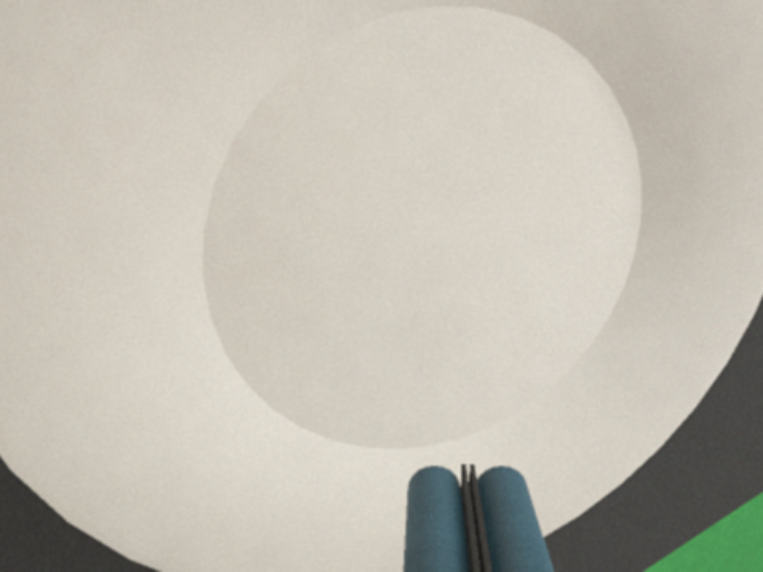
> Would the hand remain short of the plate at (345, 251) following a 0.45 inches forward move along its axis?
yes
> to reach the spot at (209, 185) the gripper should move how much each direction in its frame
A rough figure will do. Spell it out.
two inches to the left, three inches up and one inch forward
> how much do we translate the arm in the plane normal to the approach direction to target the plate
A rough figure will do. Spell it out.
one inch to the left and two inches up
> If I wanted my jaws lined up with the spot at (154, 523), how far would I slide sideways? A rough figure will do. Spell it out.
three inches to the left
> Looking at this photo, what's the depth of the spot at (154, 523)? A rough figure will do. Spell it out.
five inches
